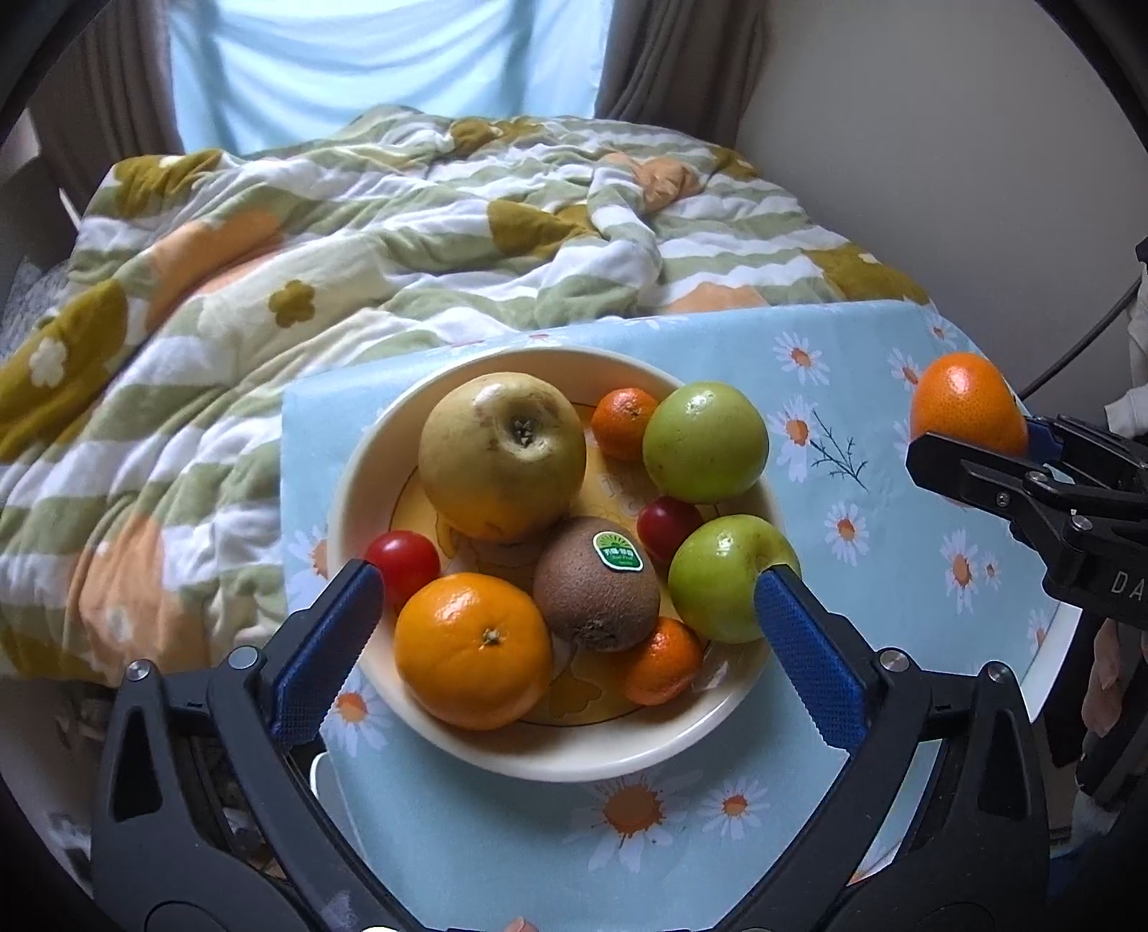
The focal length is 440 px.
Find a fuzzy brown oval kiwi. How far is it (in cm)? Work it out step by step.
Pixel: (597, 583)
Edge pixels: (542, 614), (647, 560)
Size in the image = √((647 − 542)² + (614 − 560)²) = 118 px
Actual size ≈ 4.3 cm
Depth = focal length × actual size / size in the image = 440 × 4.3 / 118 = 16.0 cm
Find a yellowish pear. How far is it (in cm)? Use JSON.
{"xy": [501, 455], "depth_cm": 15.6}
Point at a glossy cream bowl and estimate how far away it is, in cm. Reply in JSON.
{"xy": [574, 752], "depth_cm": 13.6}
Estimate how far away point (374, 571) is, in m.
0.10
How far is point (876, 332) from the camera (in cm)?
35.5
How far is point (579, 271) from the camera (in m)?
0.51
